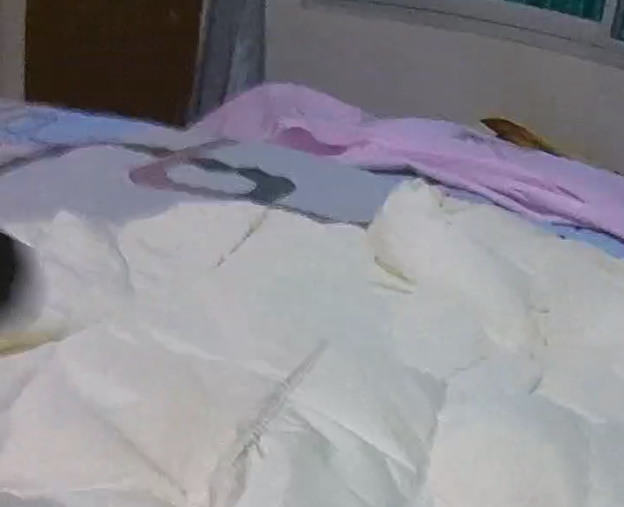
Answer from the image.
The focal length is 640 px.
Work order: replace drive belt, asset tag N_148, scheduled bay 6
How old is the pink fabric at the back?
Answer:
Can't tell from a photo
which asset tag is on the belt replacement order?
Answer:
The asset tag is N_148.
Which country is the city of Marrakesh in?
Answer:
Morocco
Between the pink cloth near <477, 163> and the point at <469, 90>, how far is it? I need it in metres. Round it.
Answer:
Straight line: 1.1 m.
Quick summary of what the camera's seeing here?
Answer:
A rumpled off-white fabric item lies on a bed or similar surface with a patterned cover, with a pink cloth behind it and a wall and window in the background.
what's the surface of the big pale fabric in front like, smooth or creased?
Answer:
Creased and wrinkled
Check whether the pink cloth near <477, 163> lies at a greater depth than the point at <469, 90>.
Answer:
No.
